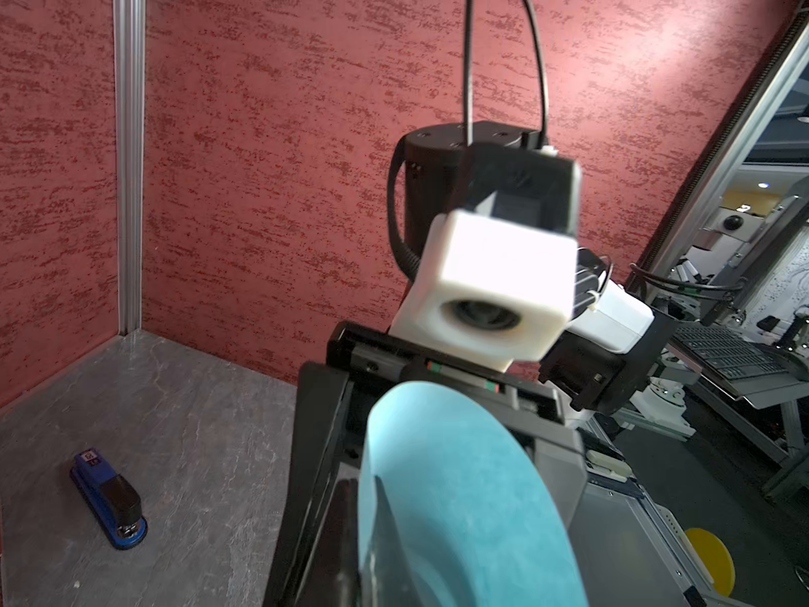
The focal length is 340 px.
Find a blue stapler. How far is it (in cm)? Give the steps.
Position in the image: (110, 496)
Edge pixels: (83, 451), (138, 542)
Apparent size = sqrt((138 - 83)^2 + (542 - 451)^2) = 106 px
Physical size: about 15.1 cm
Depth = focal length * physical size / apparent size = 340 * 15.1 / 106 = 48.4 cm
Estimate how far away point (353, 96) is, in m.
0.614
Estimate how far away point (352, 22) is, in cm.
57.6
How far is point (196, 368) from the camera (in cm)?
77.1
